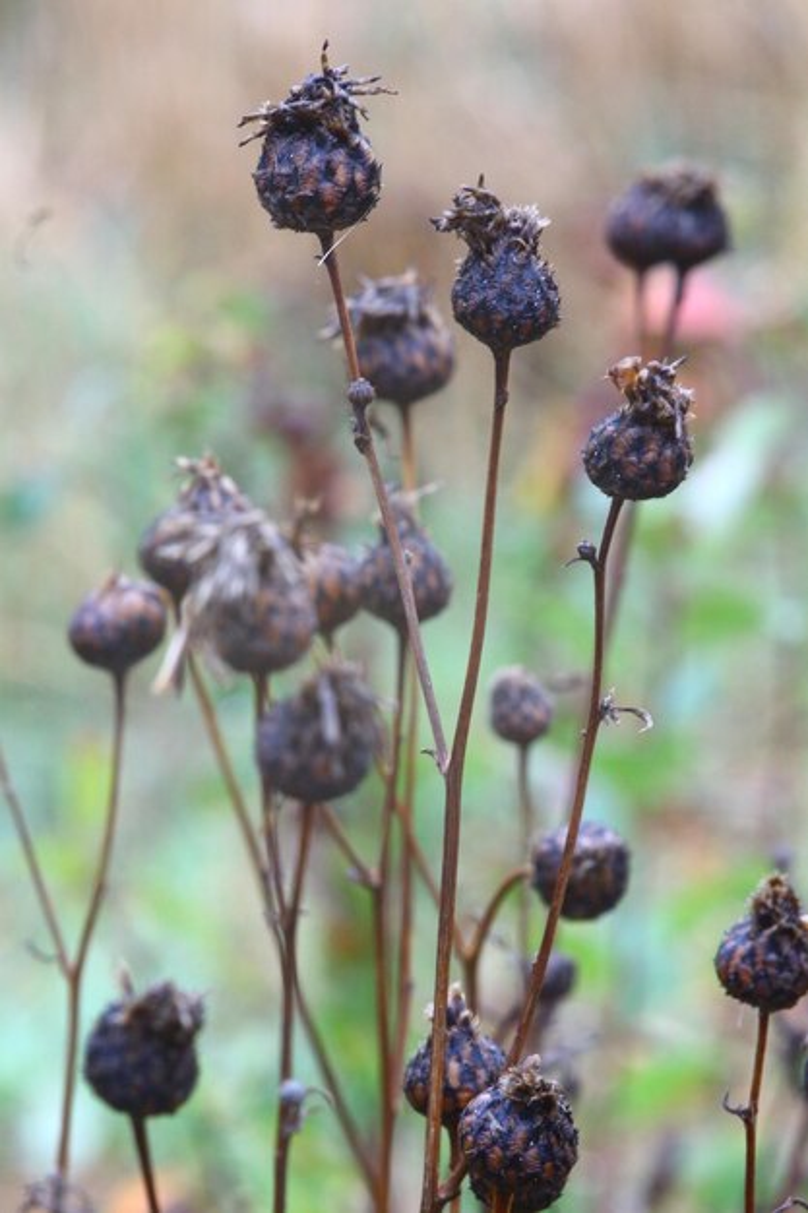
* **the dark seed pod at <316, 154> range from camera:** 37 centimeters
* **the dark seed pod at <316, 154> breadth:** 2 centimeters
